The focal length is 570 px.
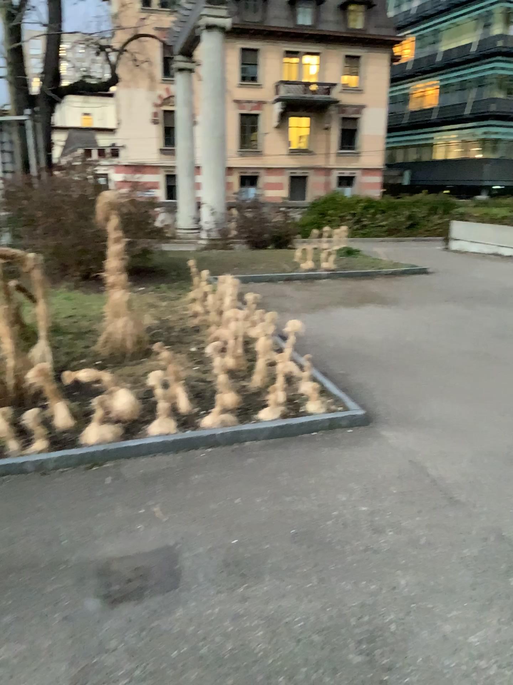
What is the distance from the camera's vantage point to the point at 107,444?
10.8 feet

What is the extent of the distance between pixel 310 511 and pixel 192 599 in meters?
0.76

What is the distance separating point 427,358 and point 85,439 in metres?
2.86

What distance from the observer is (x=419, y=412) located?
12.3 ft

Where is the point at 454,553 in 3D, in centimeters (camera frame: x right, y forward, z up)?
(81, 232, -89)

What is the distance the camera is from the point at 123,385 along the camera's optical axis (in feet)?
11.3

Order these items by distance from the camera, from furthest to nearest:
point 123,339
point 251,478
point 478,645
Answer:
1. point 123,339
2. point 251,478
3. point 478,645

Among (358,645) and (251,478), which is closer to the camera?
(358,645)

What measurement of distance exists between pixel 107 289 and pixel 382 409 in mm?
2363

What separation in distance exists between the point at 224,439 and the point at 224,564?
1128mm

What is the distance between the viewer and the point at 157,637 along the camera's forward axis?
6.34 ft

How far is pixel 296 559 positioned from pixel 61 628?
92 cm

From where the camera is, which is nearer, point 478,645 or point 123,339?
point 478,645

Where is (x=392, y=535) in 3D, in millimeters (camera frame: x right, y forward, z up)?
(594, 2451, -864)

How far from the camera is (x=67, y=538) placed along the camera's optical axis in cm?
250

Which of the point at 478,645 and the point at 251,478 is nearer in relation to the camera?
the point at 478,645

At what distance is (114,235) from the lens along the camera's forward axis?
4.50m

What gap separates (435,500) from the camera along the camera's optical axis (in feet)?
8.89

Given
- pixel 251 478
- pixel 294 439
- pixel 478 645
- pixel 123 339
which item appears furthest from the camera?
pixel 123 339

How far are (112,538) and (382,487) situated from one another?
1322 mm

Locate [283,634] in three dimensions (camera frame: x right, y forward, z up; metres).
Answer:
(0.09, 1.93, -1.02)

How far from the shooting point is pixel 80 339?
16.3 ft

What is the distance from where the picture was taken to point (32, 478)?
299 cm
